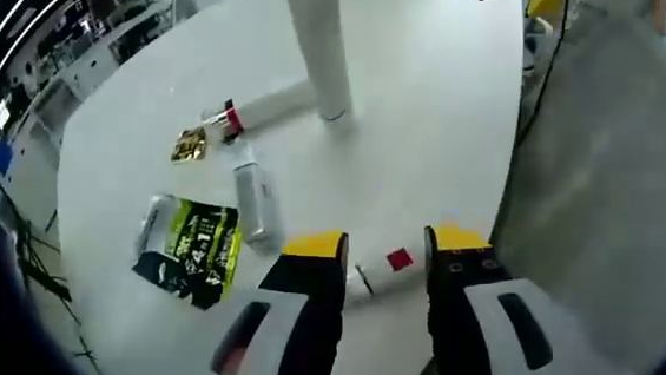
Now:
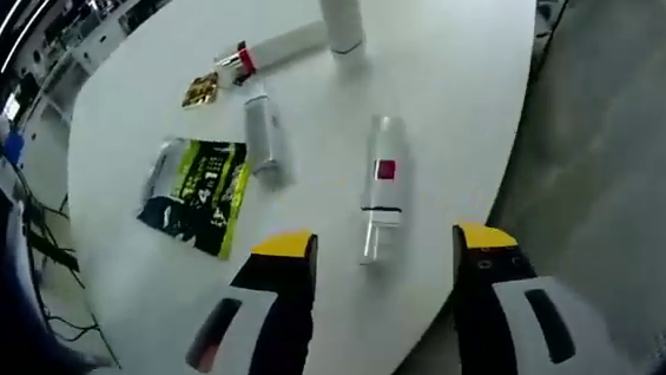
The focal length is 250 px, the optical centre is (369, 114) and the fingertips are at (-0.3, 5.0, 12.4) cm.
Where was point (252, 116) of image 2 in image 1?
[242, 183]
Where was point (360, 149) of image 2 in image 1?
[350, 214]
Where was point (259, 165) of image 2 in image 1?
[251, 236]
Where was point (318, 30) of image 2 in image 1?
[306, 92]
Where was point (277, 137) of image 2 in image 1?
[267, 207]
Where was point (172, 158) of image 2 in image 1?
[164, 215]
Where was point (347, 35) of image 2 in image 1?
[334, 103]
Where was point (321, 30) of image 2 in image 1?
[308, 92]
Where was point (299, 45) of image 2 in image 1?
[288, 105]
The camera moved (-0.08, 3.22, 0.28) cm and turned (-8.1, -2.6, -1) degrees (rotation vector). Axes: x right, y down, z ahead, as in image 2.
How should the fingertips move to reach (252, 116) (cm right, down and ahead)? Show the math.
Match in image 1: (242, 183)
Lens distortion: too large to triangulate
Depth by eye ≈ 22.4 cm
Right of the camera ≈ -11.3 cm
Down from the camera ≈ 0.2 cm
Offset = (right, down, depth) − fingertips = (-11.3, 0.2, 22.4) − (-0.3, 5.0, 12.4) = (-11.0, -4.8, 10.0) cm
Between the fingers? no
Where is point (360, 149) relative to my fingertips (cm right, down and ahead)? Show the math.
Match in image 1: (350, 214)
Lens distortion: too large to triangulate
Depth by eye ≈ 22.6 cm
Right of the camera = (x − centre x) × depth ÷ focal length = (360 − 369) × 22.6 ÷ 250 = -0.8 cm
Down from the camera = (y − centre y) × depth ÷ focal length = (149 − 114) × 22.6 ÷ 250 = 3.2 cm
Offset = (right, down, depth) − fingertips = (-0.8, 3.2, 22.6) − (-0.3, 5.0, 12.4) = (-0.5, -1.8, 10.2) cm
Between the fingers? no
